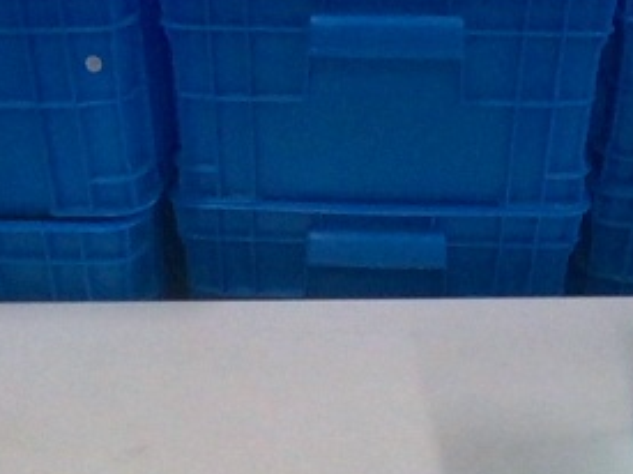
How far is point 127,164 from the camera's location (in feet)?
2.115

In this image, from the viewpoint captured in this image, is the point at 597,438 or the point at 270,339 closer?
the point at 597,438

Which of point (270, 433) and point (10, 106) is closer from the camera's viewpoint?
point (270, 433)

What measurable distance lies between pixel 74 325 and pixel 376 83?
0.261 m

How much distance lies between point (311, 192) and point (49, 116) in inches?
7.33

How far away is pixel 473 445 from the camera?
1.665 feet

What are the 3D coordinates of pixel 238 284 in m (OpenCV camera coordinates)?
(-0.059, 0.038, 0.719)

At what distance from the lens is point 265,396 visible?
21.78 inches

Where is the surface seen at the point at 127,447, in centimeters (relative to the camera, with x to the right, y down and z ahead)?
(-10.5, 11.8, 51.4)

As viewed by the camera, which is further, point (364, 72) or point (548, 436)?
point (364, 72)

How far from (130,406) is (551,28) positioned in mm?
363

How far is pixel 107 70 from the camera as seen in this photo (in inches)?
24.18

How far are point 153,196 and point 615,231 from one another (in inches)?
13.88

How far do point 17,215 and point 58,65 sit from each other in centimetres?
11.3

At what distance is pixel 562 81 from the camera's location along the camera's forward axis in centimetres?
64.2

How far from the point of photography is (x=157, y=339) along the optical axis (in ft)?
2.013

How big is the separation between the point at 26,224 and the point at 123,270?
0.236ft

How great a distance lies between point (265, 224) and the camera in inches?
27.29

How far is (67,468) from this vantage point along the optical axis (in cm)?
49.8

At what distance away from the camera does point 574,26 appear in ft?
2.050

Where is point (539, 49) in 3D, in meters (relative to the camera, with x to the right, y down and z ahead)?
(0.149, -0.124, 0.632)
